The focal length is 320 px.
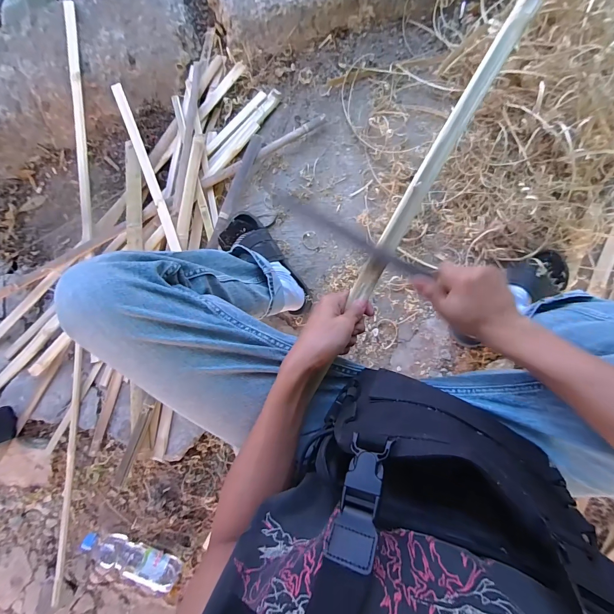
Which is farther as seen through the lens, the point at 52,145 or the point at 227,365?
the point at 52,145

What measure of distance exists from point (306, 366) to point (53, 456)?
0.794m

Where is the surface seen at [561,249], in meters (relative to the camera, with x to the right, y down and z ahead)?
(0.571, -0.129, 0.720)

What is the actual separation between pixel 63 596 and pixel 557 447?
119.1 cm

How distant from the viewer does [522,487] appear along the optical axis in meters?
0.271

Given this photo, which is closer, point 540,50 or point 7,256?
point 540,50

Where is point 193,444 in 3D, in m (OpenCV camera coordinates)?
(-0.269, 0.327, 0.763)

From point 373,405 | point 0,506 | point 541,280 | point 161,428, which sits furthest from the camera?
point 0,506

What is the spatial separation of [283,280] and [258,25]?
647 millimetres

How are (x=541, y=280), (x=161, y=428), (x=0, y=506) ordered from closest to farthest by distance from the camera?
(x=541, y=280) < (x=161, y=428) < (x=0, y=506)

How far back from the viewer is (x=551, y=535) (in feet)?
0.771

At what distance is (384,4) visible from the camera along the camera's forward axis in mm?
779

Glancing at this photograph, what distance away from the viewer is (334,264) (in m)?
0.813

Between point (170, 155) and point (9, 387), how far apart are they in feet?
2.307

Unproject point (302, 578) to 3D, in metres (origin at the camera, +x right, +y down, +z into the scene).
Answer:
(-0.003, 0.211, 0.250)

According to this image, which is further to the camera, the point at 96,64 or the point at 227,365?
the point at 96,64

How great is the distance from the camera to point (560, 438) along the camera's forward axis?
0.367 m

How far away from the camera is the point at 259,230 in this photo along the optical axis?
75.4 centimetres

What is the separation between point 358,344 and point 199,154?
1.996 ft

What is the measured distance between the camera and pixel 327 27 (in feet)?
2.626

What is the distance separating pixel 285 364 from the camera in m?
0.377

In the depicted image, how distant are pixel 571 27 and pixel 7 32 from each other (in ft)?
4.337

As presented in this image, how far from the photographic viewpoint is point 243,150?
32.19 inches
